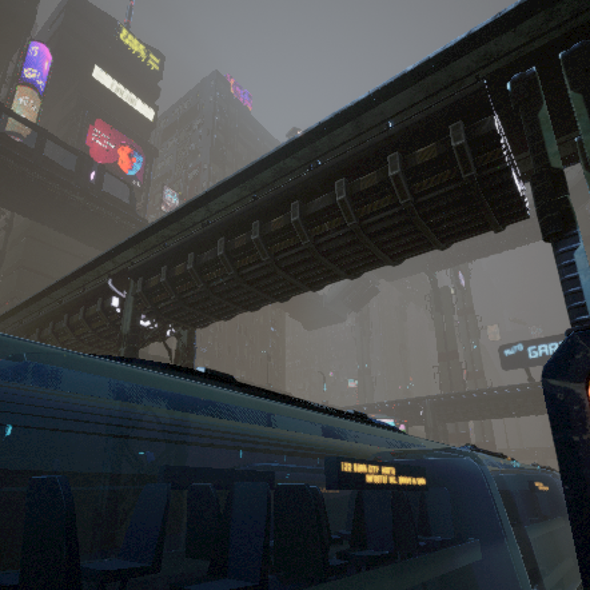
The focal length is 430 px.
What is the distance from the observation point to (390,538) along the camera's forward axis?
432 cm

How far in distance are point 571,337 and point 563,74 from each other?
8.76 meters

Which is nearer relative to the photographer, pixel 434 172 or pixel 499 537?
pixel 499 537

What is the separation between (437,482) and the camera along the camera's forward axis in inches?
287

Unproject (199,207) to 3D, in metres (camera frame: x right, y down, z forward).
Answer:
(-2.83, -2.51, 12.80)

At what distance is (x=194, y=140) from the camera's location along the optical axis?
6273cm

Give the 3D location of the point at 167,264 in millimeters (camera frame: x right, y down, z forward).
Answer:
(-4275, -949, 14283)

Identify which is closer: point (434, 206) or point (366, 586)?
point (366, 586)

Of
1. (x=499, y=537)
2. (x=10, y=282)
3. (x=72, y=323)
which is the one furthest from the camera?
(x=10, y=282)

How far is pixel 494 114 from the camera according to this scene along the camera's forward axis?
898cm

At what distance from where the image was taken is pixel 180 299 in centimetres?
1411

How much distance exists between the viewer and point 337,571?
344 centimetres

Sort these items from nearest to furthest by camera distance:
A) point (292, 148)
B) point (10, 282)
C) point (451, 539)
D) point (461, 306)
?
point (451, 539), point (292, 148), point (10, 282), point (461, 306)

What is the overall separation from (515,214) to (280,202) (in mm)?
5610

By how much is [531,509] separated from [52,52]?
2157 inches

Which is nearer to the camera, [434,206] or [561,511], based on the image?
[434,206]

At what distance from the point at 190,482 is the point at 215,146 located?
60.8 metres

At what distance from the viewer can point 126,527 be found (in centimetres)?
2550

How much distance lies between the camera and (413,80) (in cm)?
924

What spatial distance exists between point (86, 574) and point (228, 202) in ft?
34.9

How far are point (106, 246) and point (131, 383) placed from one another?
1405 inches

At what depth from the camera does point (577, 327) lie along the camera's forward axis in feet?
22.3

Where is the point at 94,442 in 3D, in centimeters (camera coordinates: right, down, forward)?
(-1263, 928, 2555)
